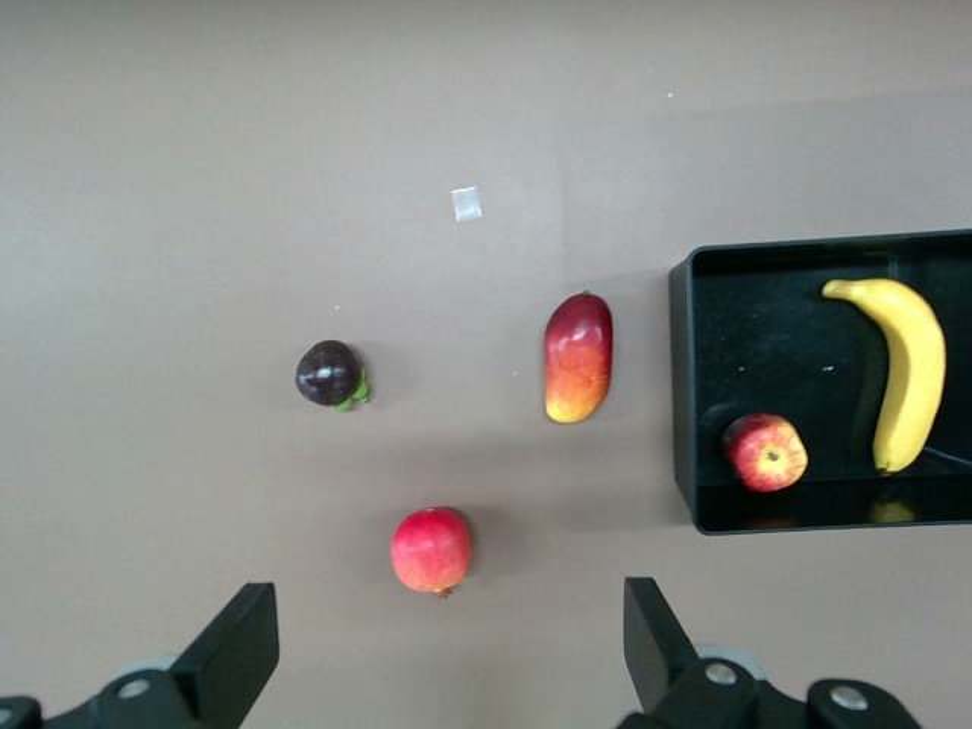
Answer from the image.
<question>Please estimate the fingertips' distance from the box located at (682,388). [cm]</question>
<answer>41.1 cm</answer>
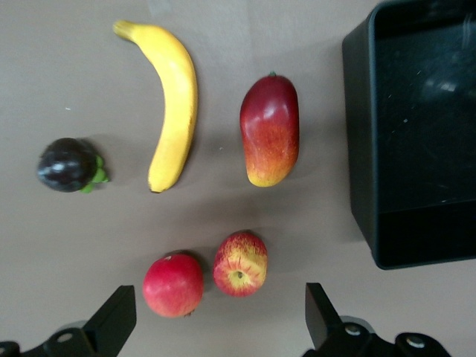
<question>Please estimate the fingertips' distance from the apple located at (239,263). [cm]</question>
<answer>17.3 cm</answer>
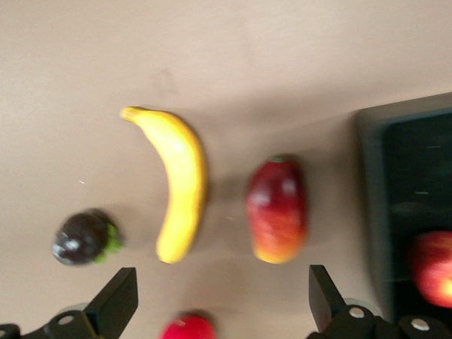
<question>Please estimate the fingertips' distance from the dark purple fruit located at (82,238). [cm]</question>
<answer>23.6 cm</answer>
